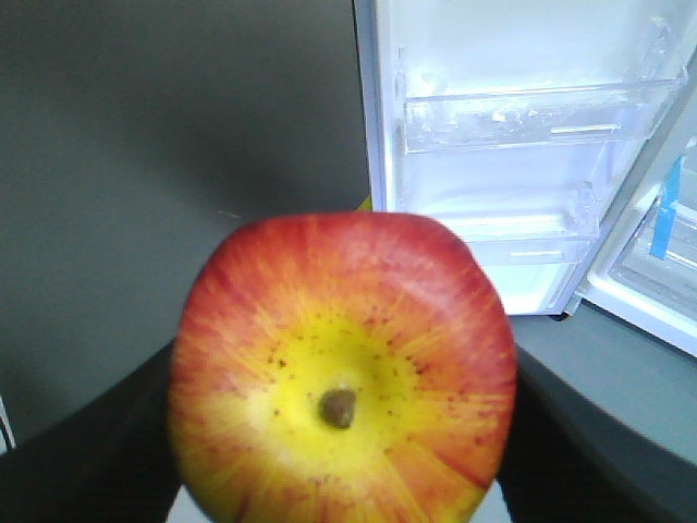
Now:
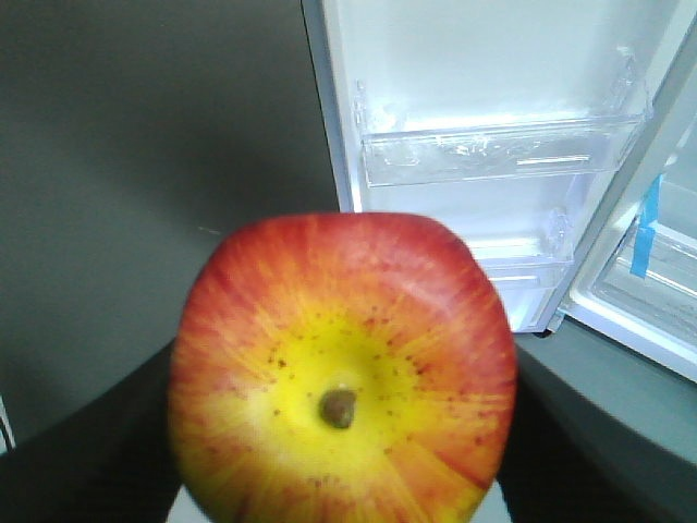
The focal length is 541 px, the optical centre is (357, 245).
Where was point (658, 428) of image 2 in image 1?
[674, 410]
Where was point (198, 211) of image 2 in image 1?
[218, 196]
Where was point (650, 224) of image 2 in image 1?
[671, 205]
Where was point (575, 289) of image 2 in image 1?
[593, 271]
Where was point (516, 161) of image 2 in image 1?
[551, 129]
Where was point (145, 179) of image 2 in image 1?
[166, 164]
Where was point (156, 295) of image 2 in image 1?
[177, 276]
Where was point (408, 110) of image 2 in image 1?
[445, 80]
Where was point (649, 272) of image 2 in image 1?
[669, 254]
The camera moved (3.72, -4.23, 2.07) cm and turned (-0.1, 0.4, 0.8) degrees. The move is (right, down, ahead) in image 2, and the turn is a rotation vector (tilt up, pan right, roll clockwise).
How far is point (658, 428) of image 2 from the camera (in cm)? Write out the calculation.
Same point in image 1: (674, 410)
Lens distortion: too large to triangulate
Estimated depth ≈ 108.0 cm
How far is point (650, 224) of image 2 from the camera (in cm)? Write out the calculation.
Same point in image 1: (671, 205)
Lens distortion: small
With the camera's turn undone = (671, 205) rotated by (0.1, -0.4, -0.8) degrees = (665, 200)
Parallax in y = 200 - 224 = -24 px
Pixels from centre = 200 - 245 = -45 px
Depth = (focal length * move down - pixels from centre * move ahead) / parallax = (541 * (-4.23) - (-45) * 2.07) / (-24) = (-2288.43 - (-93.15)) / (-24) = -2195.28 / (-24) = 91.5 cm
